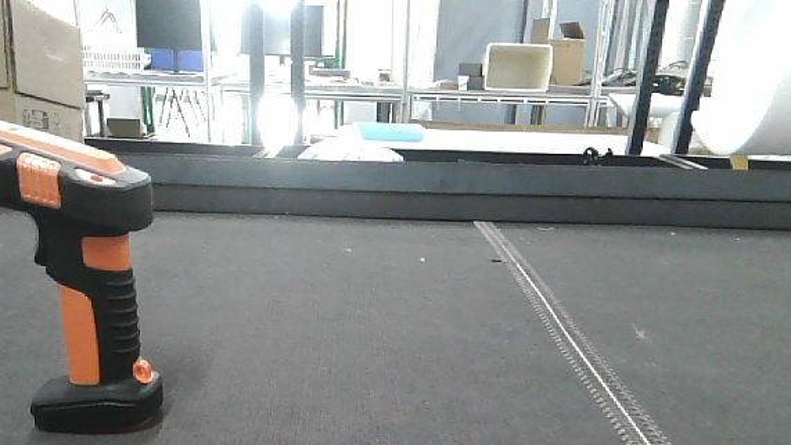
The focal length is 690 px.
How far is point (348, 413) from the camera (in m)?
0.456
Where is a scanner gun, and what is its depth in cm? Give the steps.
Location: (89, 277)
Edge pixels: (36, 129), (133, 427)
Apparent size = sqrt((133 - 36)^2 + (427 - 129)^2) = 313 px
Real size: about 18.0 cm
Depth = focal length * real size / apparent size = 690 * 18.0 / 313 = 39.7 cm
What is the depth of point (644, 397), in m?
0.494
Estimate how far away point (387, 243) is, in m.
0.874
